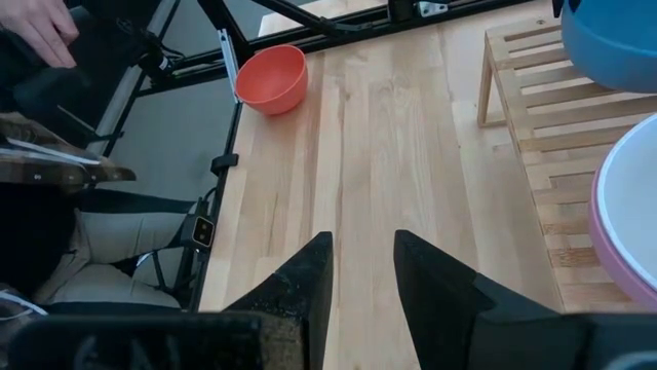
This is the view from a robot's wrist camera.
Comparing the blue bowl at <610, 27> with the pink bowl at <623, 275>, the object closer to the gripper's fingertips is the pink bowl.
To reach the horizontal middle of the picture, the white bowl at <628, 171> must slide left.
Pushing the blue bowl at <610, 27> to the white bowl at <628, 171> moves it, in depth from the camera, closer
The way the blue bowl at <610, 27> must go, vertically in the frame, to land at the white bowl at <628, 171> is down.
